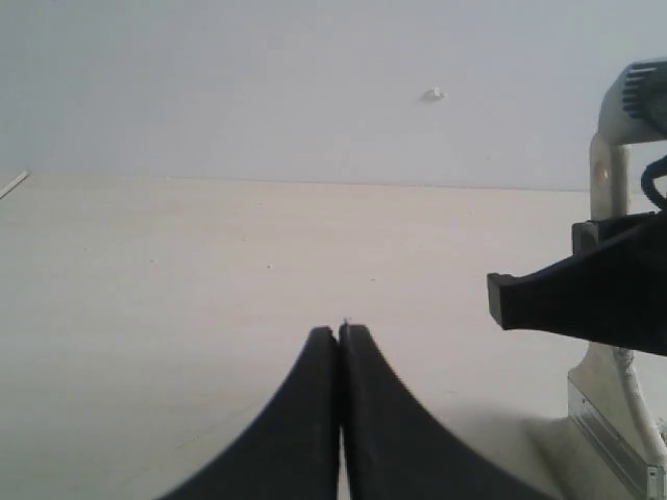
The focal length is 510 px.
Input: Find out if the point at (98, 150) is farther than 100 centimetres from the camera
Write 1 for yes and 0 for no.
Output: 0
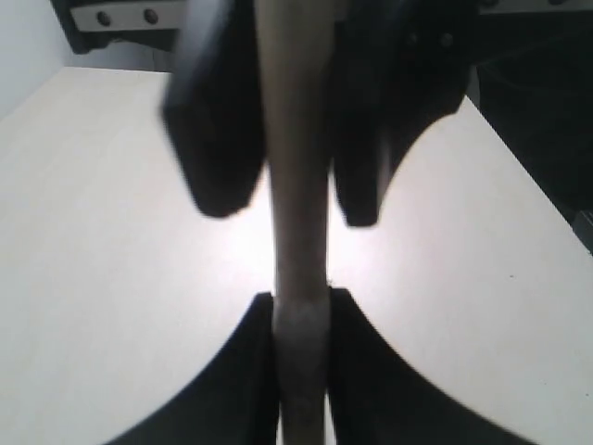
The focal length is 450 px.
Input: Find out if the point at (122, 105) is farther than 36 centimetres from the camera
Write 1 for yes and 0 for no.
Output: 1
